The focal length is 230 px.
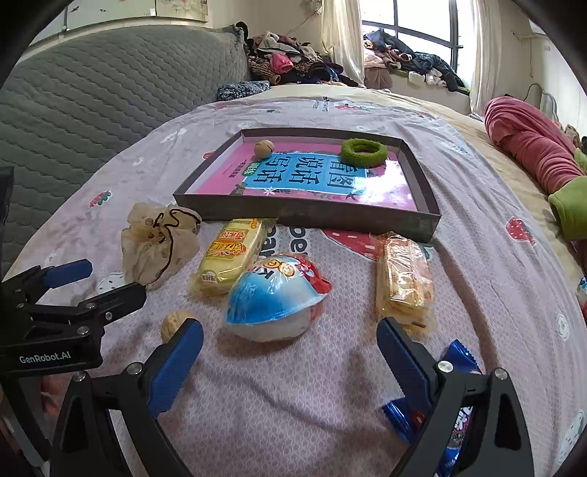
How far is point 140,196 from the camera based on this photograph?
0.298 m

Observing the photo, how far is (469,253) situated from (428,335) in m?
0.120

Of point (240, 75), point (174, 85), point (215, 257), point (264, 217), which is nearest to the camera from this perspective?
point (215, 257)

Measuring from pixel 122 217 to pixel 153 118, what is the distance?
0.665m

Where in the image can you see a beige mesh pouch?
(157, 242)

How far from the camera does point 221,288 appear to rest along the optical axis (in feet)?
0.530

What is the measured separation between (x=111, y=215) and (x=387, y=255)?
377mm

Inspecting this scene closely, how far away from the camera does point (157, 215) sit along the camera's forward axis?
19.1cm

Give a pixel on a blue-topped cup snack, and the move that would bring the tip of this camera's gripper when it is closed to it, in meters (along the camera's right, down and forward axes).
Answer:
(275, 297), offset (-0.009, -0.016, -0.016)

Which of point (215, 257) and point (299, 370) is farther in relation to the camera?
point (215, 257)

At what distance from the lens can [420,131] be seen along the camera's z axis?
43.2 centimetres

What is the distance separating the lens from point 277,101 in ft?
2.154

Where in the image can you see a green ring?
(363, 152)

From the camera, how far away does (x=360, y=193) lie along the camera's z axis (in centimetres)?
26.2

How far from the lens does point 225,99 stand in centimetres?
96.6

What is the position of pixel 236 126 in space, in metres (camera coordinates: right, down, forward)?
(-0.133, -0.318, 0.471)

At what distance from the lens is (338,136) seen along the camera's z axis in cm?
35.7

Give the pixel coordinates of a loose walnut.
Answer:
[174, 323]

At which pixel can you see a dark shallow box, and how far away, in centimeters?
(304, 215), 22.4 centimeters

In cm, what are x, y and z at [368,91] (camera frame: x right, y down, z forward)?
(45.7, -98.3, 102.3)

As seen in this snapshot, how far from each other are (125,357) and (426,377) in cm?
19.9

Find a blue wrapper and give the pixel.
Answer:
(459, 432)

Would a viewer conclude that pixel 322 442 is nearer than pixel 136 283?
Yes
